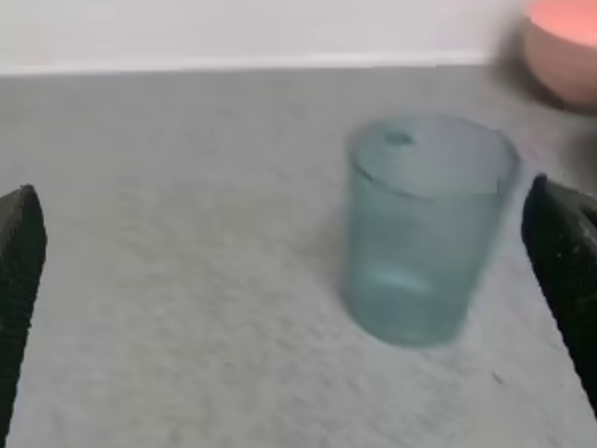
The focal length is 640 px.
Query: What is the depth value of the cup at [424, 231]?
1: 323mm
2: 491mm
3: 747mm
Result: 1
Query: If you measured from the camera, would point [72, 263] or point [398, 100] be closer?
1: point [398, 100]
2: point [72, 263]
Result: 2
Query: How far from the camera would you say point [20, 42] is?
1: 2204mm
2: 637mm
3: 1185mm
Result: 2
Query: How far back from point [331, 399] is point [162, 182] along the optical axis?
1: 99mm
2: 155mm
Result: 2
Query: Looking at this photo, what's the depth of point [102, 104]?
1: 417mm
2: 593mm
Result: 2
Query: How far away does point [464, 166] sit from the point where this was shot?
1: 640mm
2: 1126mm
3: 364mm
Result: 3
